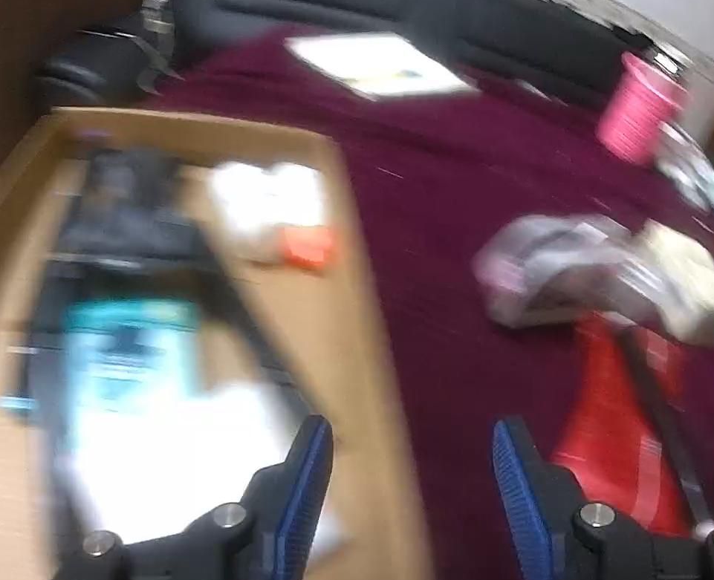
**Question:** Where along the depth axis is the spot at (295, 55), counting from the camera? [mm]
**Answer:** The spot at (295, 55) sits about 529 mm away.

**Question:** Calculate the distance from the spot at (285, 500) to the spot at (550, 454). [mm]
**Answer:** Around 178 mm.

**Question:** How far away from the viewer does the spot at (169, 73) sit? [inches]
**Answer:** 47 in or so.

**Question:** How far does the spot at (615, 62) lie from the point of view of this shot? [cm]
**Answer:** I'd say 129 cm.

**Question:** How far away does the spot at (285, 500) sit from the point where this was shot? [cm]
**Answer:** 8 cm or so.

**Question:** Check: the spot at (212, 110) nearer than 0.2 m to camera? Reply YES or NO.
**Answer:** NO

